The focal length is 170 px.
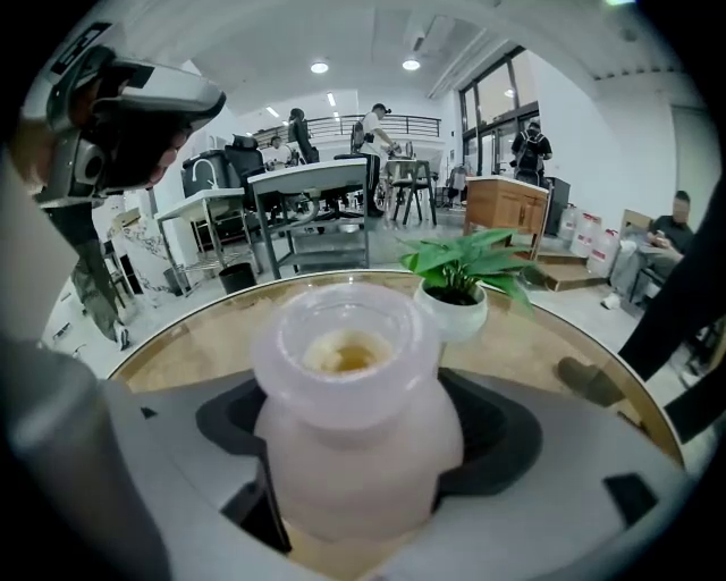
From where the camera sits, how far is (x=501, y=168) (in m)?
3.201

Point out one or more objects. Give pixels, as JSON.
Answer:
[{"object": "white pot", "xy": [459, 284]}, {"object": "container", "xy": [357, 420]}]

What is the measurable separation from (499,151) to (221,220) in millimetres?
6053

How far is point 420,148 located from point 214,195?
7416 mm

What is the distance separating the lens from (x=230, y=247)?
4.791 feet

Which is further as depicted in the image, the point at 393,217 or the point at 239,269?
the point at 393,217

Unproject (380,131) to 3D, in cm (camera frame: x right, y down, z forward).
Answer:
(23.5, -210.6, 185.7)

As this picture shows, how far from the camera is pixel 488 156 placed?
353.9 cm

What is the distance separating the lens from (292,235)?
139.2cm

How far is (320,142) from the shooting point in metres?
5.550

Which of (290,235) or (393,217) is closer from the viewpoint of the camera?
(290,235)

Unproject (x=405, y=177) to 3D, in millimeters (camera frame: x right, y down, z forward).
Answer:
(514, -1308, 1847)

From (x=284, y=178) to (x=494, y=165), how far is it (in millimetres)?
5562

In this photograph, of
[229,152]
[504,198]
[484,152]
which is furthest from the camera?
[484,152]

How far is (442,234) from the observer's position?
4.643 ft

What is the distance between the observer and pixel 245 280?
3.131 ft

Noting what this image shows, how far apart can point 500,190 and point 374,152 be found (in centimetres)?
182.4

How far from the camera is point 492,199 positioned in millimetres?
956
